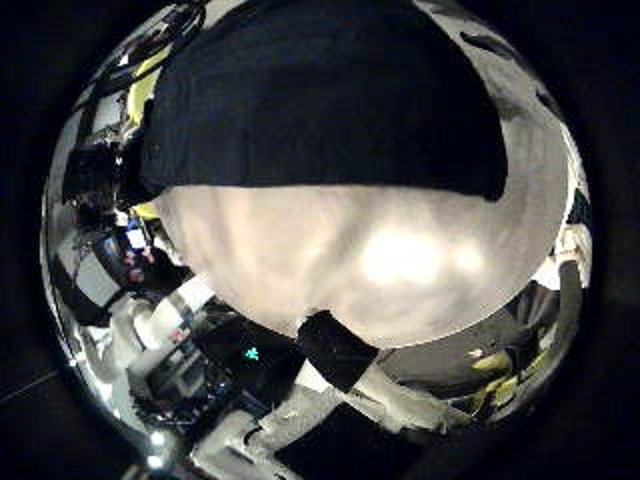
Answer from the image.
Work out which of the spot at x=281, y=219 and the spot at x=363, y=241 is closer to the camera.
the spot at x=363, y=241
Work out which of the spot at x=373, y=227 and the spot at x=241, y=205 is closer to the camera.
the spot at x=373, y=227
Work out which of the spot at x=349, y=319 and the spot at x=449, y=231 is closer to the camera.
the spot at x=449, y=231
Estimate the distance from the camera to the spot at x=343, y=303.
14.7 cm
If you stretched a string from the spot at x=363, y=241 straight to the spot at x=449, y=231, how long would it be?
6.2 cm
